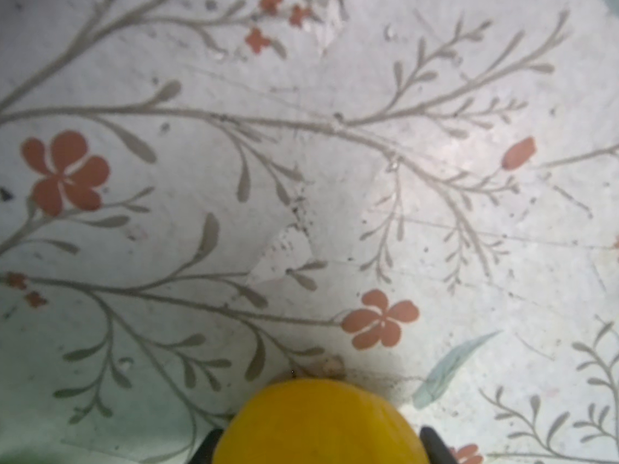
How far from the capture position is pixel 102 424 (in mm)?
94

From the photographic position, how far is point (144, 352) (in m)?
0.087

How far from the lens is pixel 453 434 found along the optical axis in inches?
4.46

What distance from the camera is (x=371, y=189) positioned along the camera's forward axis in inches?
3.14

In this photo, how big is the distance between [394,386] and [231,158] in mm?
72

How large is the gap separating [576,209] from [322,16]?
73mm

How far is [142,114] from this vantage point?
2.70 inches

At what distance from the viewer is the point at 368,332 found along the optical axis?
3.70 inches

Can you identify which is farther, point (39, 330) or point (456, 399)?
point (456, 399)

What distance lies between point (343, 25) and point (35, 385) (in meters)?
0.100

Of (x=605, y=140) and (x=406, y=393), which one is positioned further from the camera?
(x=406, y=393)

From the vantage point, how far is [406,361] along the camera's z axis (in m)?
0.099

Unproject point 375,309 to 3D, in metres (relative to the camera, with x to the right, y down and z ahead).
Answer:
(0.016, 0.018, 0.091)

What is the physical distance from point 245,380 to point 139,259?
39mm

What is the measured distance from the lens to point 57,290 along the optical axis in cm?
7.9

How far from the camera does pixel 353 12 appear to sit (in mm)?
67

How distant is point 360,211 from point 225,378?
0.052 m

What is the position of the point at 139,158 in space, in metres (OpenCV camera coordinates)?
(-0.032, -0.013, 0.071)

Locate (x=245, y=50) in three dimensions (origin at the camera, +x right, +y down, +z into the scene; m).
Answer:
(-0.011, -0.030, 0.067)

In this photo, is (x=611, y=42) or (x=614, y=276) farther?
(x=614, y=276)

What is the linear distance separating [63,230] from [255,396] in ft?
0.175
